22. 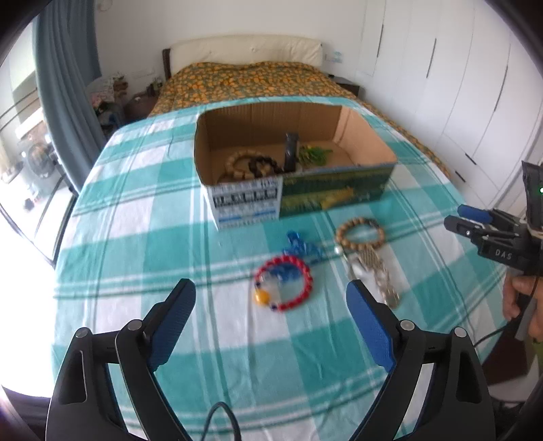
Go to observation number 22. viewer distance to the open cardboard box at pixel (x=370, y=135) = 32.3 cm
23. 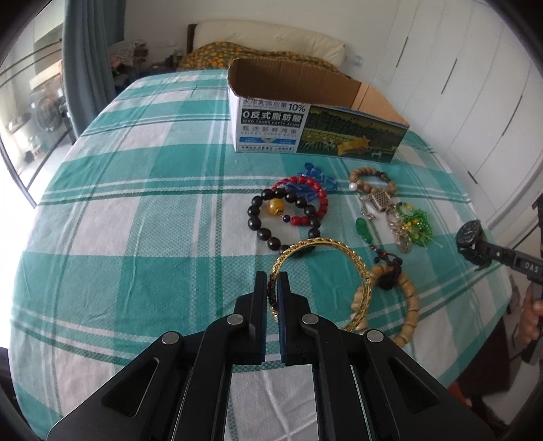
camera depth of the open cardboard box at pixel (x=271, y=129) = 24.8 cm
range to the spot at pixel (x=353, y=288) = 18.0 cm
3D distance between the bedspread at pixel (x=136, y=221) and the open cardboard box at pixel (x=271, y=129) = 19.3 cm
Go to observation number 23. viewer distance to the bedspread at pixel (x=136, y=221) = 18.3 cm
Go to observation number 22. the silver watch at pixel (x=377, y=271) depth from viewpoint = 24.5 cm
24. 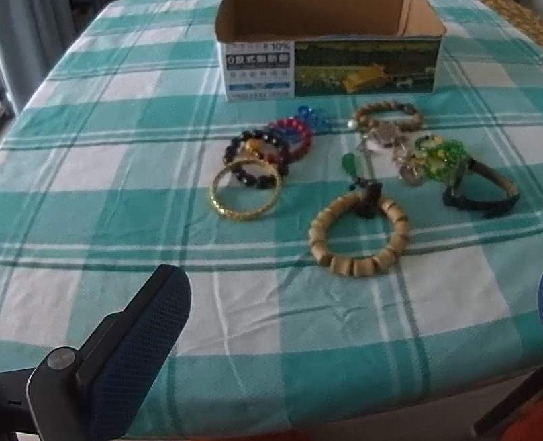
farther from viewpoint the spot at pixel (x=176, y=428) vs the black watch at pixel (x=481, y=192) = The black watch at pixel (x=481, y=192)
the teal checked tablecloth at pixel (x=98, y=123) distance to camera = 48.9 cm
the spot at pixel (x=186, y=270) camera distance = 33.6 cm
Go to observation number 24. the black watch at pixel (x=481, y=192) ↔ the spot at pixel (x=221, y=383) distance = 29.7 cm
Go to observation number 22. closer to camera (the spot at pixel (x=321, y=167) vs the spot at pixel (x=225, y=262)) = The spot at pixel (x=225, y=262)
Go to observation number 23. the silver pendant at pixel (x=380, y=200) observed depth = 24.3 cm
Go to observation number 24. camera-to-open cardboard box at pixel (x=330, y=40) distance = 44.0 cm
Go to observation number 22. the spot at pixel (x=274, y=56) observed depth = 169.1 cm
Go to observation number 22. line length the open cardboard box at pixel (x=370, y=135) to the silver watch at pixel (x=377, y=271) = 23.9 cm
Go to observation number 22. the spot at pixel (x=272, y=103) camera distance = 34.1 cm
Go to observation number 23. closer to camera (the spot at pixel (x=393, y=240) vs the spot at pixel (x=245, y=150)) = The spot at pixel (x=393, y=240)
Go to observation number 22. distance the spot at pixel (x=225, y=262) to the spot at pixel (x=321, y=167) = 24.3 cm
